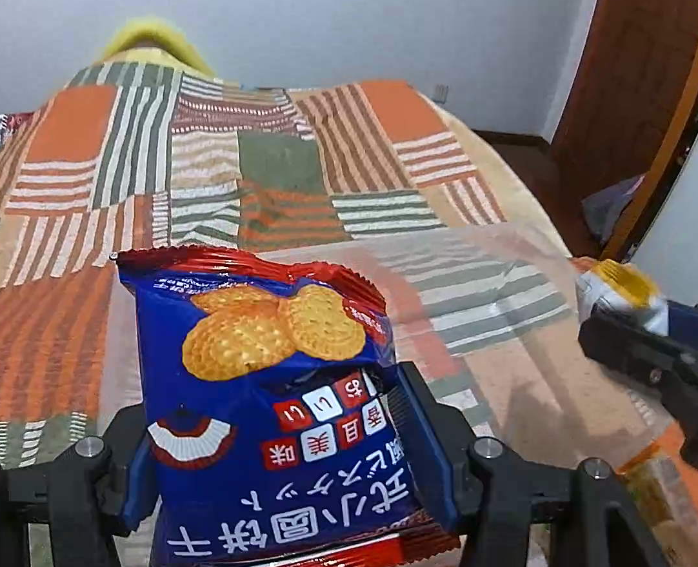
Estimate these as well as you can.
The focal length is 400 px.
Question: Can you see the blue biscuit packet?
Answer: Yes

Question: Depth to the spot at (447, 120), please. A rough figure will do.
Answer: 0.59 meters

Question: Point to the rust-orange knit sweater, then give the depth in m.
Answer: Not in the image

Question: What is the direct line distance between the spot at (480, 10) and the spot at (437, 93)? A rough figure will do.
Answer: 0.47 meters

